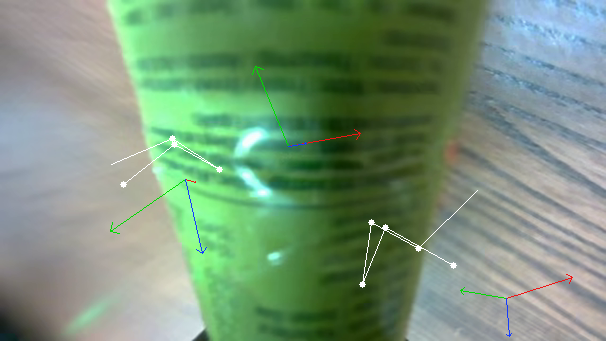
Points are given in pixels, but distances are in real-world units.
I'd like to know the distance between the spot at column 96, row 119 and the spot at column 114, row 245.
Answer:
about 0.096 m
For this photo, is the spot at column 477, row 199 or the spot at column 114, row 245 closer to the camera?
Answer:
the spot at column 477, row 199
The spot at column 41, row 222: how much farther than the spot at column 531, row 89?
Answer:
about 0.166 m
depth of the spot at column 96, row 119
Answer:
about 0.179 m
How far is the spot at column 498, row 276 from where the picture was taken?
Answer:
about 0.115 m
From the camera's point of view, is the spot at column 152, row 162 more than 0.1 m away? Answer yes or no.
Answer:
yes
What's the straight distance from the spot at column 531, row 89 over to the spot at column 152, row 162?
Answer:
about 0.173 m
